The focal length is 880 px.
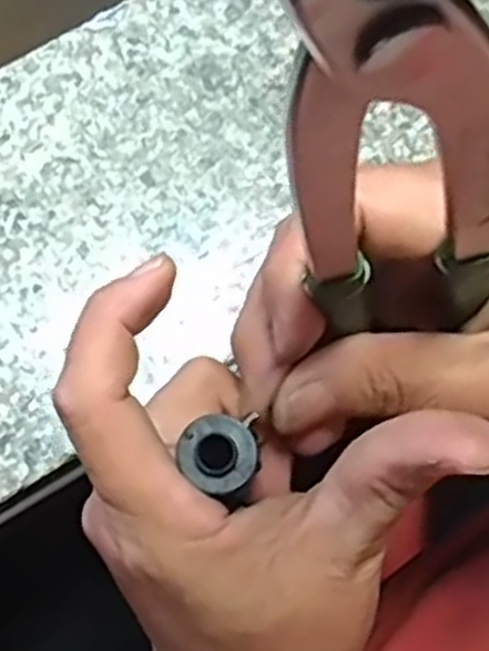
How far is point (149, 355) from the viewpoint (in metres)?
0.319

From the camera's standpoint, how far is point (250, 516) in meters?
0.206

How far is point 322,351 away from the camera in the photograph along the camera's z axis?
21.4 cm

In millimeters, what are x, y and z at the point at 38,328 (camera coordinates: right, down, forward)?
(-76, 1, 317)

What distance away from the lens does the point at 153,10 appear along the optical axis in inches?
14.14

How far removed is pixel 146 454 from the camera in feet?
0.643

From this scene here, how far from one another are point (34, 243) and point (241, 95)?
0.099 meters

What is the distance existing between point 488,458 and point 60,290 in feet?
0.605

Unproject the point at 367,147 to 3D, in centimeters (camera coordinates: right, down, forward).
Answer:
(4.5, -6.7, 35.0)

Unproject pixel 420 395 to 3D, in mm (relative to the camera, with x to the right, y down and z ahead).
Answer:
(41, 17, 216)

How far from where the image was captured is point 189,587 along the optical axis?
0.654 ft

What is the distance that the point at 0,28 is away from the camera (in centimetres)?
34.1

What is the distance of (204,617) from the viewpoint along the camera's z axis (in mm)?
203

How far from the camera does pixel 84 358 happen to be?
19.6cm
